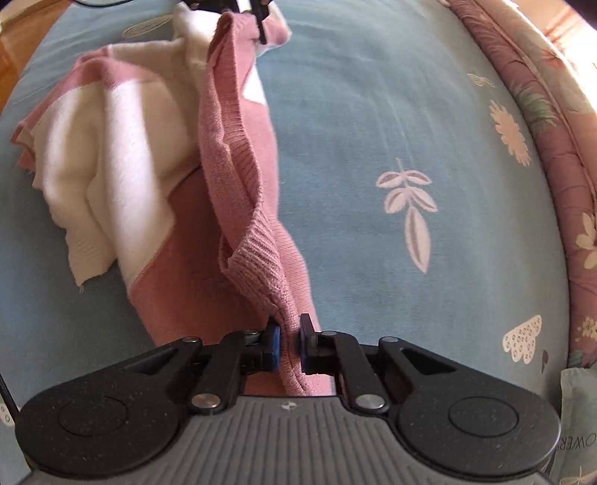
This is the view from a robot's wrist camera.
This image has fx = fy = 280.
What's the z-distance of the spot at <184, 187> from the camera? 194 mm.
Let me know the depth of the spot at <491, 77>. 434 mm.
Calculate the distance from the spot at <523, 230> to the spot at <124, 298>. 537 mm.
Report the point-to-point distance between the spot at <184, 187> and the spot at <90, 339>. 148 mm.
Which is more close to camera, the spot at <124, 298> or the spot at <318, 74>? The spot at <124, 298>.
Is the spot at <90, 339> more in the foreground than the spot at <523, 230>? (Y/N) Y.
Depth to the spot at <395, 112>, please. 300 mm.
